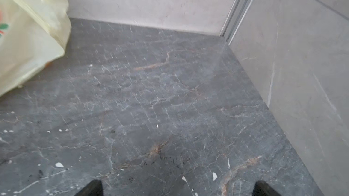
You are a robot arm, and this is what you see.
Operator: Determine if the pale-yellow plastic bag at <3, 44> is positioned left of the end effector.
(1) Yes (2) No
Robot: (1)
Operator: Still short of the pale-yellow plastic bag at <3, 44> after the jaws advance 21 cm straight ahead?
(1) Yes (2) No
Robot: (2)
